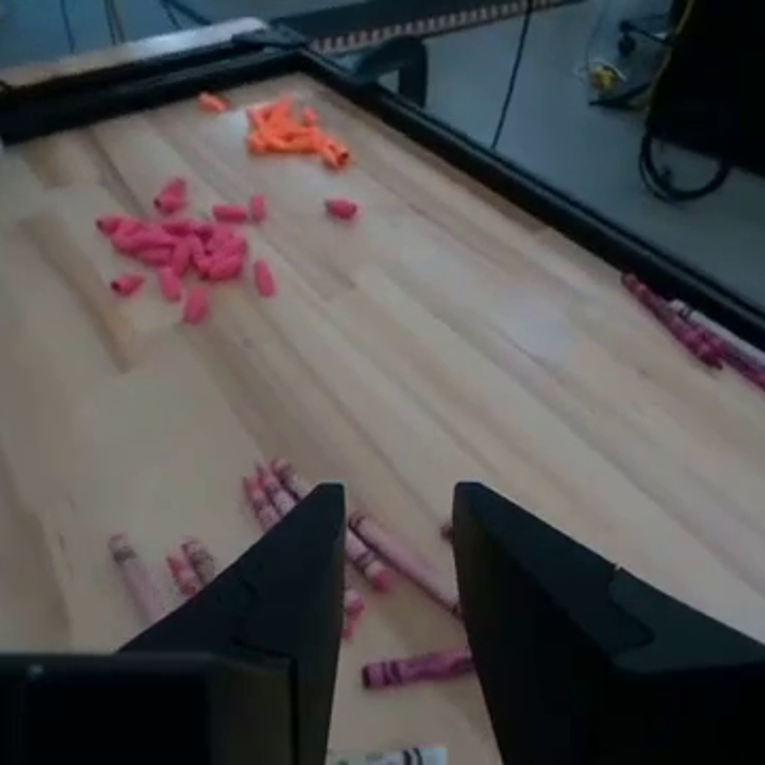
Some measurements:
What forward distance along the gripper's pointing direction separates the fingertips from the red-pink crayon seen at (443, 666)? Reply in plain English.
The approach depth from the fingertips to the red-pink crayon seen at (443, 666) is about 11.6 cm.
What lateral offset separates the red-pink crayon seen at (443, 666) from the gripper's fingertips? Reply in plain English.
The side offset from the fingertips to the red-pink crayon seen at (443, 666) works out to 3.0 cm to the right.
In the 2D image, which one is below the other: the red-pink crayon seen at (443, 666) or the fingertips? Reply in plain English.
The red-pink crayon seen at (443, 666) appears below the fingertips in the 2D image.
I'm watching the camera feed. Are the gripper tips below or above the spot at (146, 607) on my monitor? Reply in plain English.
The gripper tips appear above the spot at (146, 607) in the picture.
